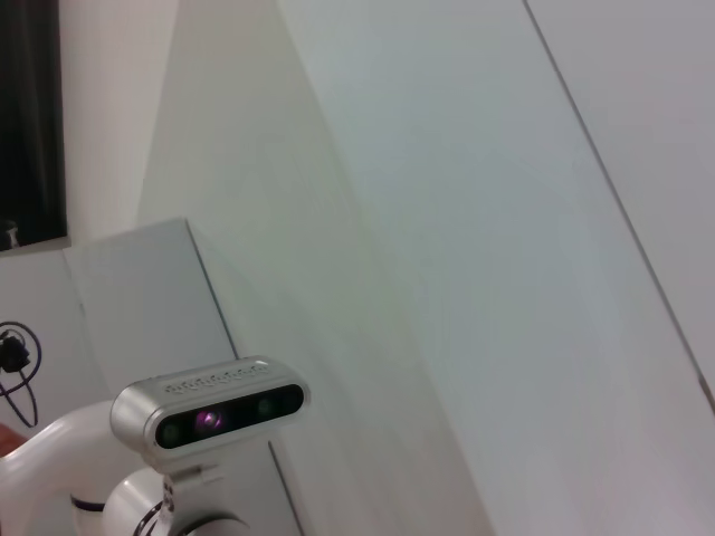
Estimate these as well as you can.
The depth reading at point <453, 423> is 823 millimetres.
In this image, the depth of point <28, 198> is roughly 3073 millimetres.
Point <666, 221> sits 505 millimetres from the camera.
